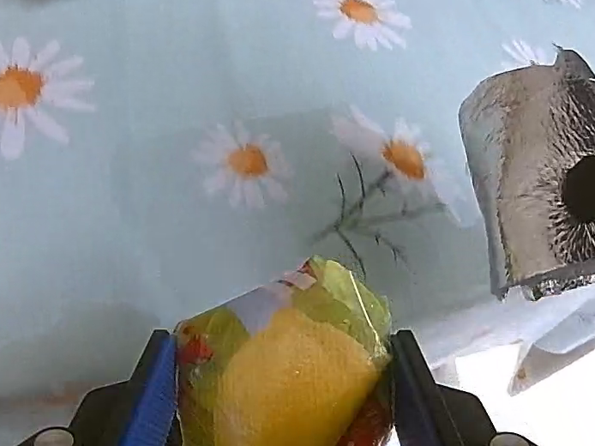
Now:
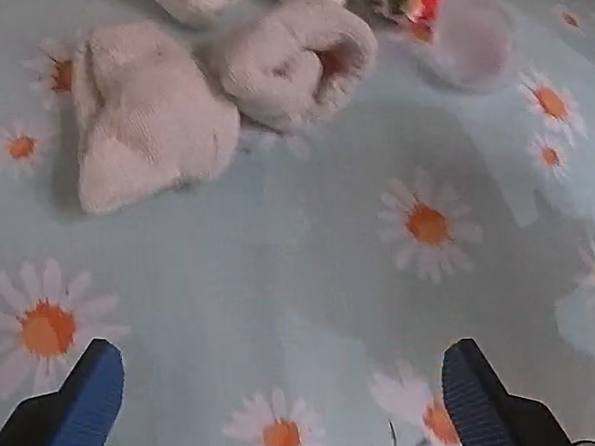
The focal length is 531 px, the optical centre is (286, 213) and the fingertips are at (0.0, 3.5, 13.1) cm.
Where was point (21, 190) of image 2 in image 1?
out of view
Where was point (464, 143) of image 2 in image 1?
out of view
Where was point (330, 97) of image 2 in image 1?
out of view
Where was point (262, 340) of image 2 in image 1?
[221, 84]
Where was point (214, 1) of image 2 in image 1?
out of view
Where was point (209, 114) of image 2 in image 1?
out of view
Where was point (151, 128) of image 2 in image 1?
out of view
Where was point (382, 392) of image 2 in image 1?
[340, 130]
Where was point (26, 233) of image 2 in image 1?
out of view
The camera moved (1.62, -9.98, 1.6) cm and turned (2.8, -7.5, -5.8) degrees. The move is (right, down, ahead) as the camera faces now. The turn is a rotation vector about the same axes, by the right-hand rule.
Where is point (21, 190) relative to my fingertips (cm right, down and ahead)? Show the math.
In image 1: out of view, so can't triangulate
Estimated depth ≈ 22.1 cm
Right of the camera ≈ -12.1 cm
Down from the camera ≈ -1.0 cm
Offset = (right, down, depth) - fingertips = (-12.1, -1.0, 22.1) - (0.0, 3.5, 13.1) = (-12.1, -4.5, 9.0) cm
Would the fingertips close on that exact spot? no
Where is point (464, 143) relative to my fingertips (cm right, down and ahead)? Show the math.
In image 1: out of view, so can't triangulate
Estimated depth ≈ 29.6 cm
Right of the camera ≈ 10.4 cm
Down from the camera ≈ -4.1 cm
Offset = (right, down, depth) - fingertips = (10.4, -4.1, 29.6) - (0.0, 3.5, 13.1) = (10.4, -7.6, 16.5) cm
Would the fingertips close on that exact spot? no
